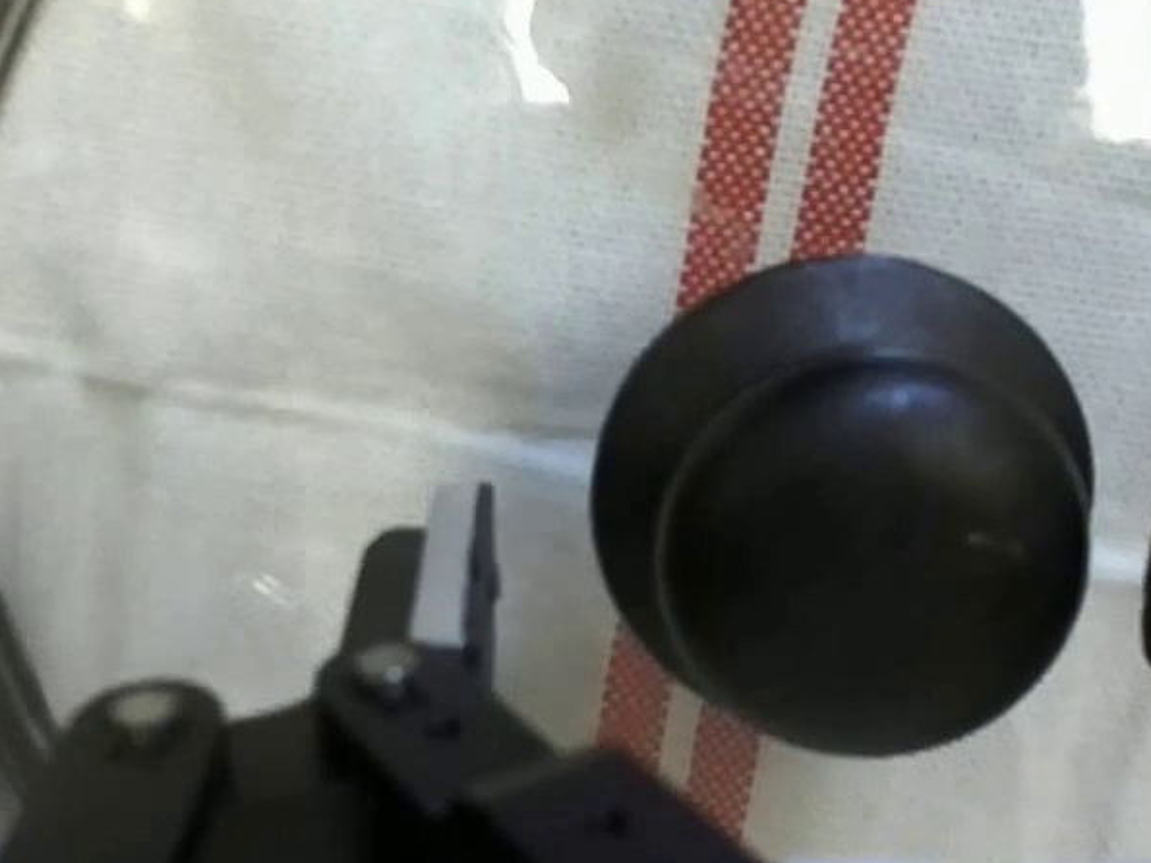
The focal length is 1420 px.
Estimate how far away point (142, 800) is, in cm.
10.1
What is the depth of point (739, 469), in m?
0.146
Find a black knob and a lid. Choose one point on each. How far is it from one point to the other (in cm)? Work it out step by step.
Black knob: at (840, 486), depth ≈ 14.4 cm
Lid: at (515, 12), depth ≈ 18.8 cm
Offset in the image plane ≈ 6.9 cm
Depth offset = 18.8 − 14.4 = 4.4 cm
Total distance = √(offset in the image plane² + depth offset²) = √(6.9² + 4.4²) = 8.2 cm
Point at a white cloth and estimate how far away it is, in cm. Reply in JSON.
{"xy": [333, 221], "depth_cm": 19.5}
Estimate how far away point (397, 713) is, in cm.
11.3
